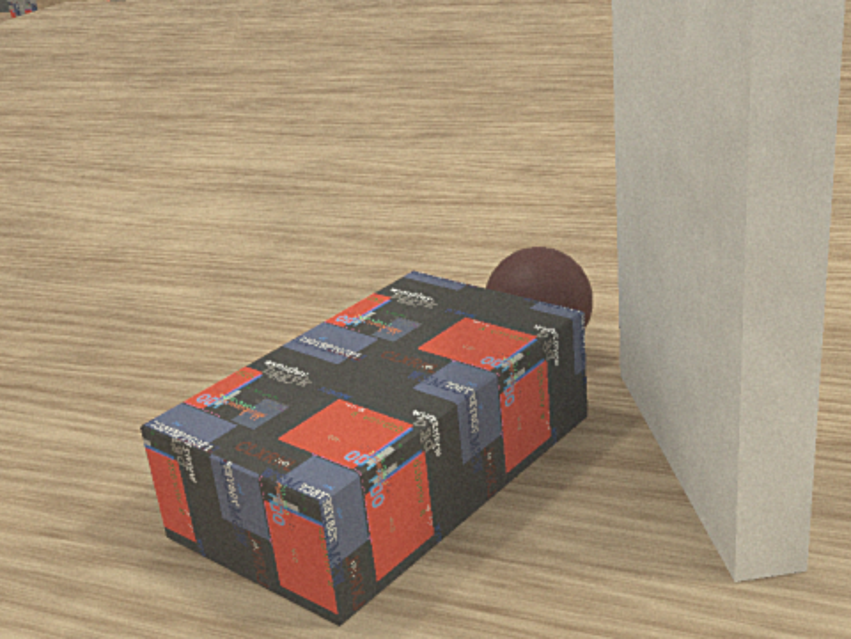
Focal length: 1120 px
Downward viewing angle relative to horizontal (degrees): 26
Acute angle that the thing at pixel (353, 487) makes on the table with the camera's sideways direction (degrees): 51
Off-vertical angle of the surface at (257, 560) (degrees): 0
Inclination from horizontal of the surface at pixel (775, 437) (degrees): 90
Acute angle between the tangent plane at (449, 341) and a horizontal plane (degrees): 0
